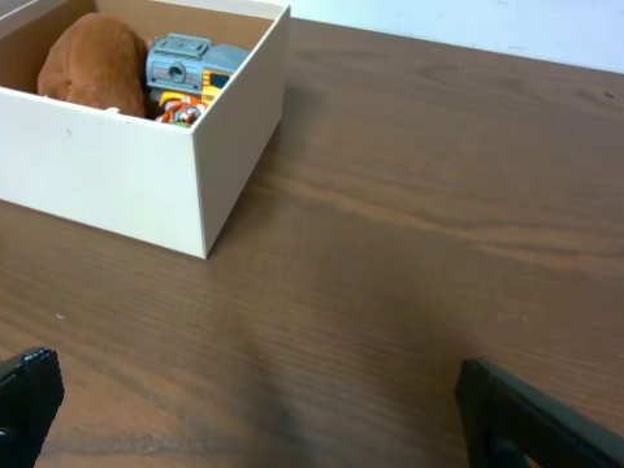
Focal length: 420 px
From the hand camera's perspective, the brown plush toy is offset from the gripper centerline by 5.5 centimetres up.
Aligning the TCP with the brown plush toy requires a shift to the left.
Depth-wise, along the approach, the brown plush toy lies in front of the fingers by 26.1 centimetres.
